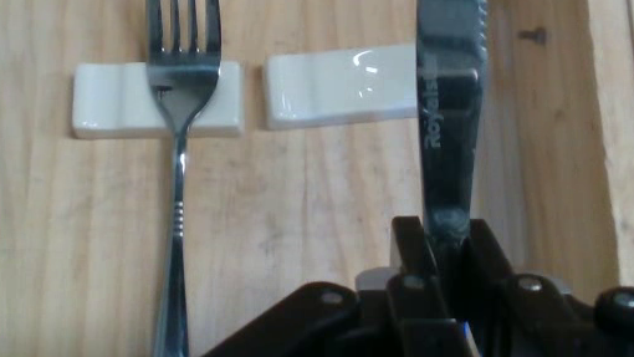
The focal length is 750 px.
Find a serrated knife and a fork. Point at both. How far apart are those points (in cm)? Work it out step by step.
Serrated knife: pixel (450, 52), depth ≈ 16.0 cm
Fork: pixel (182, 164), depth ≈ 32.6 cm
Offset across the image ≈ 8.9 cm
Depth offset = 32.6 - 16.0 = 16.6 cm
Distance = √(offset across the image² + depth offset²) = √(8.9² + 16.6²) = 18.8 cm
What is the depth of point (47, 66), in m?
0.36
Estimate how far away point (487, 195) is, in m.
0.35
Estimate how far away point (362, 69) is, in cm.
34.3
